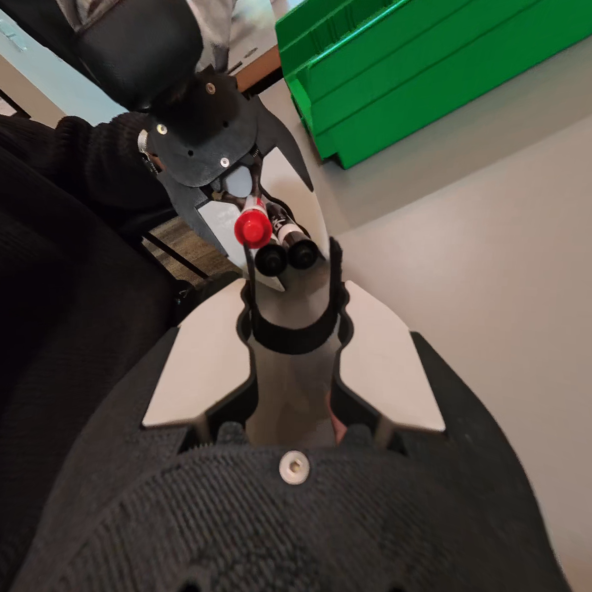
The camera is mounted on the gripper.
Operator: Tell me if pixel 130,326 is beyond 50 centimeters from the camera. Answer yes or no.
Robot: no
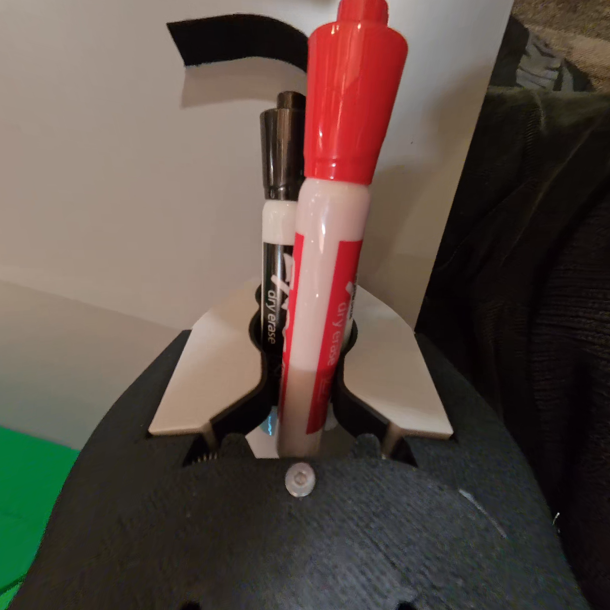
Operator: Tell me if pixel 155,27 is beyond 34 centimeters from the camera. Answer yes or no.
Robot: no
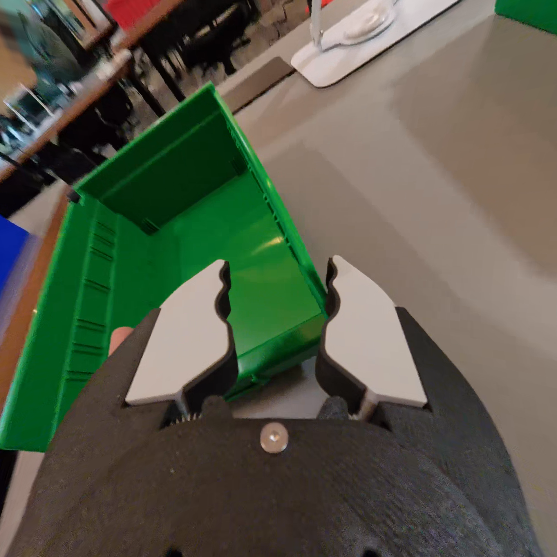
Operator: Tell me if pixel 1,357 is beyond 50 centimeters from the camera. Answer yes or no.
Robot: no
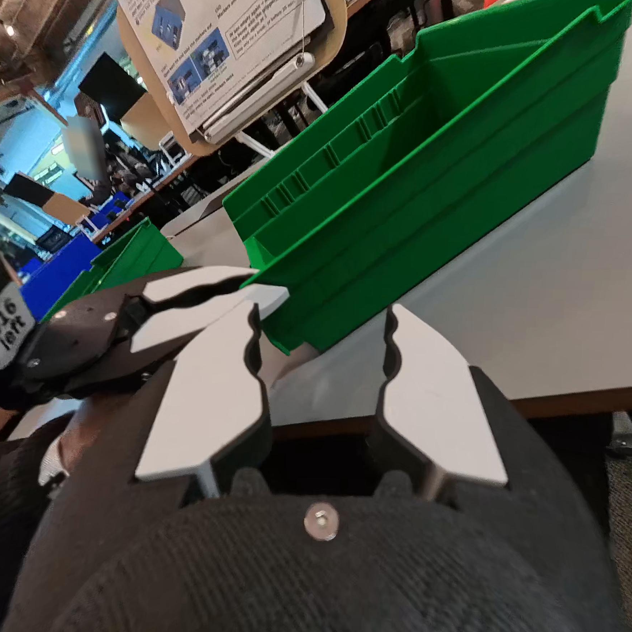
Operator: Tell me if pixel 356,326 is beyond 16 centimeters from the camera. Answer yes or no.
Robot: yes
